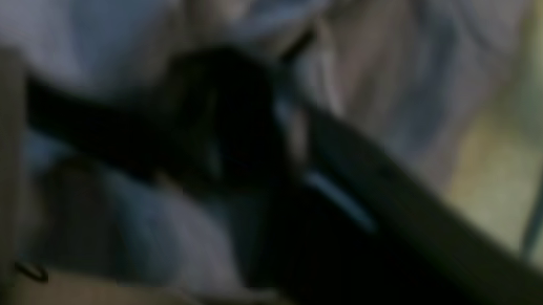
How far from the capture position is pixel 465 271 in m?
0.069

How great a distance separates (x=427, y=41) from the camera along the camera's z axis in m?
0.136

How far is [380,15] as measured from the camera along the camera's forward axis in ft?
0.440

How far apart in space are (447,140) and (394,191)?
6.3 cm

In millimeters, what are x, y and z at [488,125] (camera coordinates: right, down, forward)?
(50, -7, 158)

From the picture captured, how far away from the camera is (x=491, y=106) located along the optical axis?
157 millimetres

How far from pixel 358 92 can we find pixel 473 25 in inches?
1.05

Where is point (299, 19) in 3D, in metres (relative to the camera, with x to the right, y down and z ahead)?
(0.005, -0.025, 0.111)

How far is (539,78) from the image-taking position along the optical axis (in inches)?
6.27

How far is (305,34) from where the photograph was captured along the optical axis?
4.58 inches

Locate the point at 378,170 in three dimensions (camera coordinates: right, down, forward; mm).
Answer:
(14, 2, 85)

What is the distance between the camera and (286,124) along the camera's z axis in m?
0.089

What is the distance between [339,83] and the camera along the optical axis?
0.444 ft

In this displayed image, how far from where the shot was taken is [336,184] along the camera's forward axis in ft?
0.270
